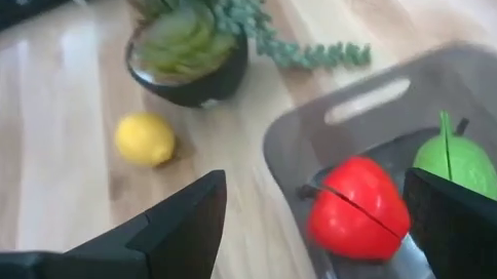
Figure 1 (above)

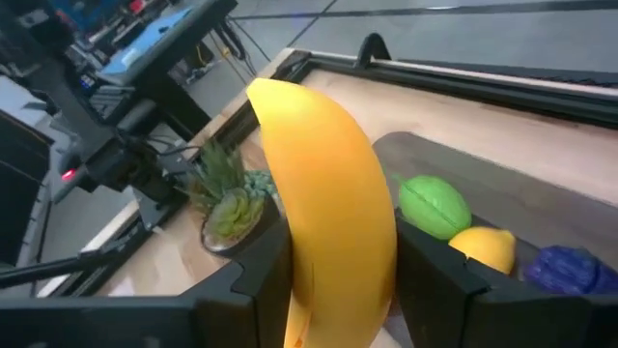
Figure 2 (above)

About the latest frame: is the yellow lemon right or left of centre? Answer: Right
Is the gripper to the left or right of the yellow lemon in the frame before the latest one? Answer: Right
